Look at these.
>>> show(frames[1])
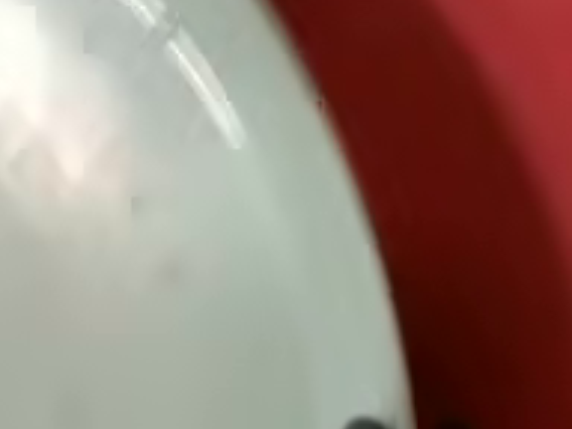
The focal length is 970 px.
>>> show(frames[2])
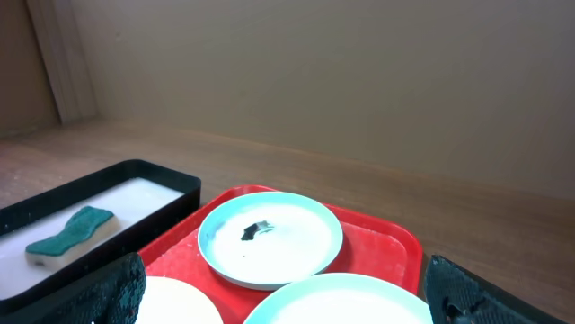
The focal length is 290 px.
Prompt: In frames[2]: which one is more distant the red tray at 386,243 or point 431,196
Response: Point 431,196

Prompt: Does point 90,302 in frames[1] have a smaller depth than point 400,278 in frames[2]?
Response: Yep

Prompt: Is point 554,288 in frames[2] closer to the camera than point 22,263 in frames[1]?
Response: Nope

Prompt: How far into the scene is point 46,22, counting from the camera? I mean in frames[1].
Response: 12.0cm

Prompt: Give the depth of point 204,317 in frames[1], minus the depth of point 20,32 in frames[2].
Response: -63.6cm

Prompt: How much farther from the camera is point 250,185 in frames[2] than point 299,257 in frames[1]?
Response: 39.3cm

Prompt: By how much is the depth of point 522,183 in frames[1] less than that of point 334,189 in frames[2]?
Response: 41.6cm

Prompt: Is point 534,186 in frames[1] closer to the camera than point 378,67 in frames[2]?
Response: Yep

